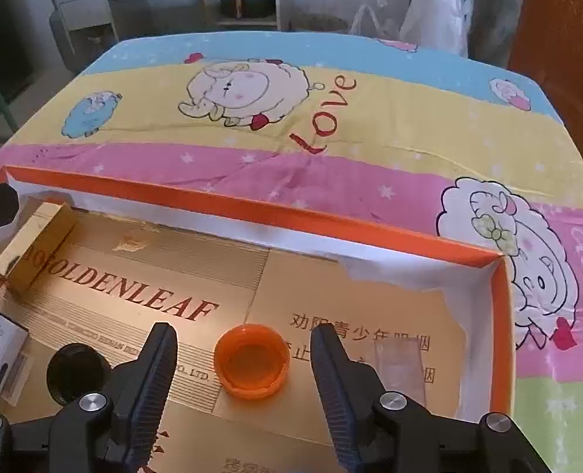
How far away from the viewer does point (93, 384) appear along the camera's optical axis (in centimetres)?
12.3

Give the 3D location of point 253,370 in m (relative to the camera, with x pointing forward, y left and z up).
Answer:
(0.139, 0.014, -0.054)

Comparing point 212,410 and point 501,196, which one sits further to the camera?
point 501,196

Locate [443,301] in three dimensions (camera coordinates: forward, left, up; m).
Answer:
(0.160, -0.073, -0.030)

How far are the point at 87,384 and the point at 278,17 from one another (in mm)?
1584

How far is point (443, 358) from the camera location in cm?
14.4

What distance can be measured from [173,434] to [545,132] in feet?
1.20

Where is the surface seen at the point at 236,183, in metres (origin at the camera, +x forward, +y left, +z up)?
(0.215, 0.033, 0.032)

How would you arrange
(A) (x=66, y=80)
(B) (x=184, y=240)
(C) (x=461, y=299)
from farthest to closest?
(A) (x=66, y=80), (B) (x=184, y=240), (C) (x=461, y=299)

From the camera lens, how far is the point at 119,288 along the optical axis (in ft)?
0.55

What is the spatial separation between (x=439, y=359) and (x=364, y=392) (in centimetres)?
7.9

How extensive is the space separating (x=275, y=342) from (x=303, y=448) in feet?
0.15

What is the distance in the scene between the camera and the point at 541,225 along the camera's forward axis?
0.20 m

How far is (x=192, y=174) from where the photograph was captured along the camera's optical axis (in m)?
0.22

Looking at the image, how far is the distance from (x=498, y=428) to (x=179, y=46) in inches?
16.94

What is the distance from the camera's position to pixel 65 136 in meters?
0.26

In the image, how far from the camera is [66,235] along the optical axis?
187mm

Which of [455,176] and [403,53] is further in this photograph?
[403,53]

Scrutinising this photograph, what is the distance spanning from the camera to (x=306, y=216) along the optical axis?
6.25 inches

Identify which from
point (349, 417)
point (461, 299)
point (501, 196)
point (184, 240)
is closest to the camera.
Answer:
point (349, 417)

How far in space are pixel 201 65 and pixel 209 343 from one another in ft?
0.91

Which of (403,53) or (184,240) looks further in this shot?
(403,53)

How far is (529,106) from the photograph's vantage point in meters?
0.30
